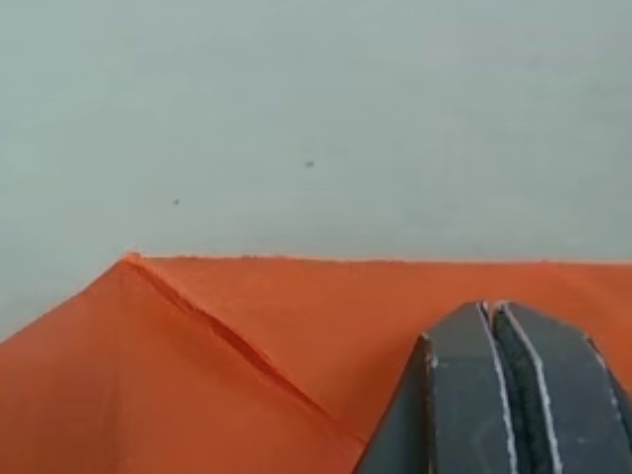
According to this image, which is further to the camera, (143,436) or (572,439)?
(143,436)

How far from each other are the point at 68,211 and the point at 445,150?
0.180ft

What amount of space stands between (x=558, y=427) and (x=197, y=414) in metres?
0.043

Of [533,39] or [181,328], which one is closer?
[181,328]

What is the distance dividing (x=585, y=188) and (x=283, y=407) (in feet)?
0.208

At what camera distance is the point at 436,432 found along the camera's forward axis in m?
0.066

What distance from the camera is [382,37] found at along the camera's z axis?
0.153 metres

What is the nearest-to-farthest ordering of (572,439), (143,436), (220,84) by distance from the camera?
(572,439) < (143,436) < (220,84)

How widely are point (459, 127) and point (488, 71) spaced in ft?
0.054

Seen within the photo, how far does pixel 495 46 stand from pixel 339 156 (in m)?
0.043

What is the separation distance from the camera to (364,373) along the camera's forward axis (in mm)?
101

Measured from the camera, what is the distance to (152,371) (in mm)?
99

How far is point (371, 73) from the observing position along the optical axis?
14.6 cm

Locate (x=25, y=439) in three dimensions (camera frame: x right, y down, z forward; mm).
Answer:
(-29, 21, 94)

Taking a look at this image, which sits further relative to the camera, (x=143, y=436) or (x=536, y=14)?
(x=536, y=14)

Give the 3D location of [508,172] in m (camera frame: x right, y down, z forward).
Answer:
(0.030, -0.010, 0.135)

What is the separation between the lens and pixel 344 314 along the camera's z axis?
0.108 m

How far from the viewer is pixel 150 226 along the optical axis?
0.117 metres

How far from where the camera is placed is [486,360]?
7.5 centimetres

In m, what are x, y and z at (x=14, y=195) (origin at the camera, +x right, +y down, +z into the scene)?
(-0.038, -0.005, 0.120)

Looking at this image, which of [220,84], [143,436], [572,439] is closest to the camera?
[572,439]

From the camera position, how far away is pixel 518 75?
0.151m
